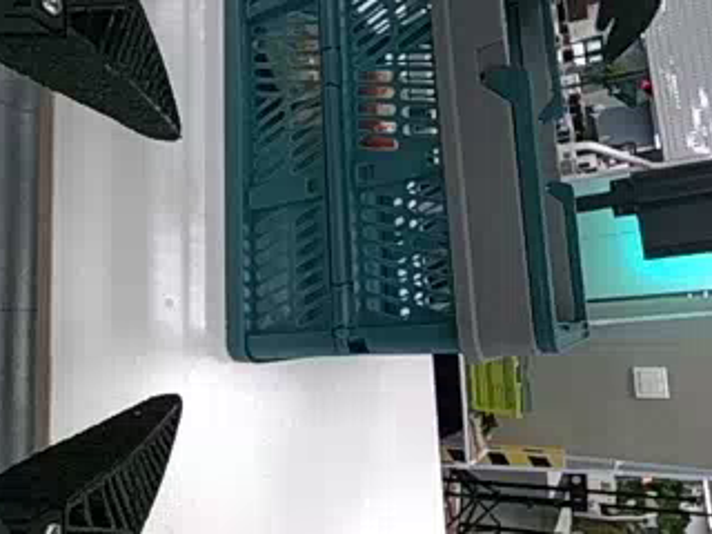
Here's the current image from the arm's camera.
Q: How far from the camera would you say the surface at [695, 94] is?
A: 1342 mm
Q: What's the range from the camera to the surface at [179, 466]?
A: 340 mm
Q: Is the surface at [506, 319] nearer to the camera than the surface at [212, 52], or the other way round?
A: the surface at [506, 319]
Q: Distance of the surface at [552, 459] from the lens?
A: 2062 mm
